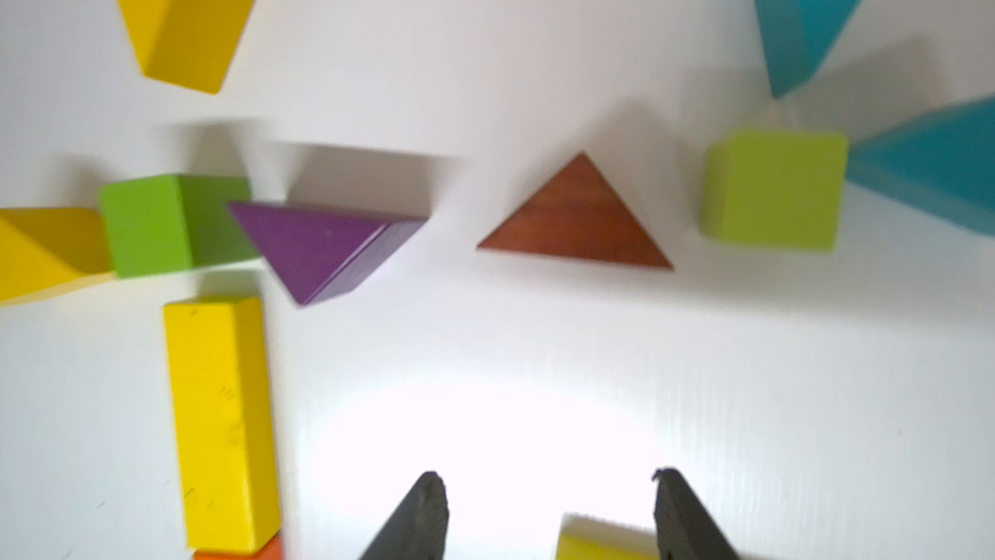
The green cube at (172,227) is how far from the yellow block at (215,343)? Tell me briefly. Between the yellow block at (215,343) and the green cube at (172,227), the distance is 4.3 centimeters.
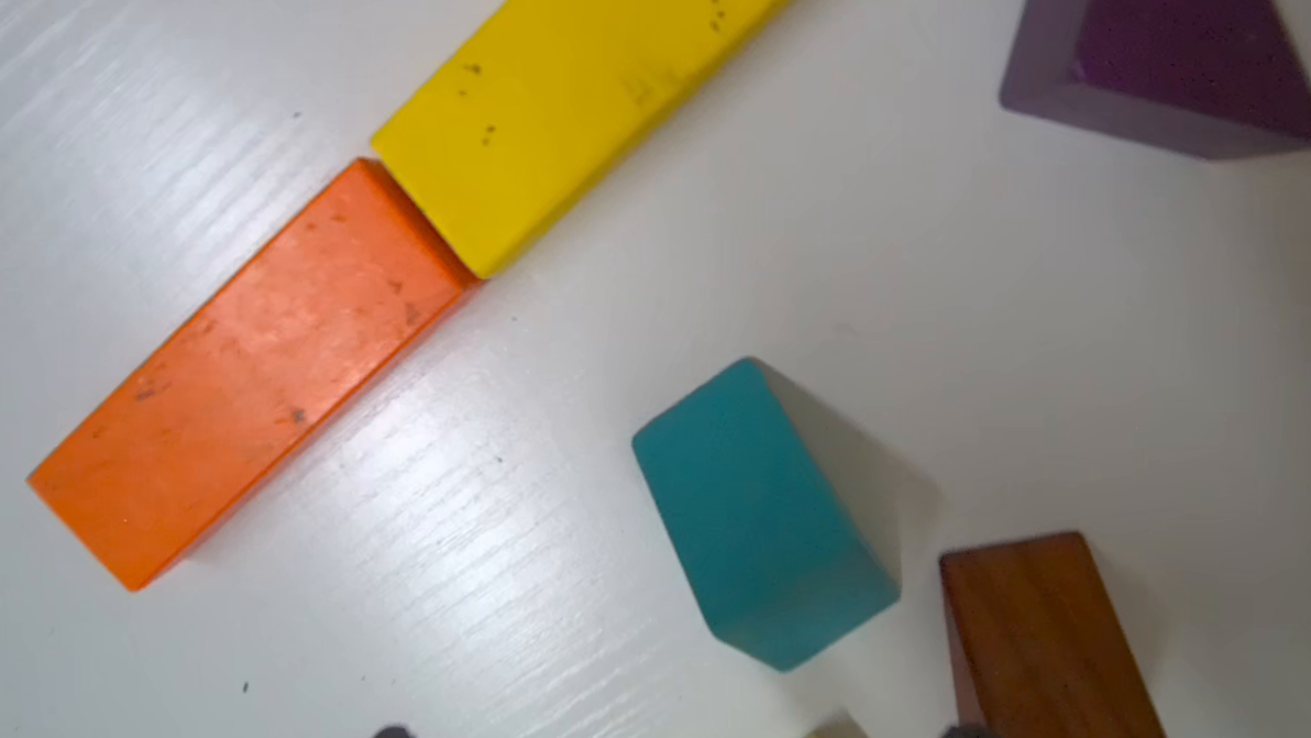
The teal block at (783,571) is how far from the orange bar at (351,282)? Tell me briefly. Between the orange bar at (351,282) and the teal block at (783,571), the distance is 9.1 centimeters.
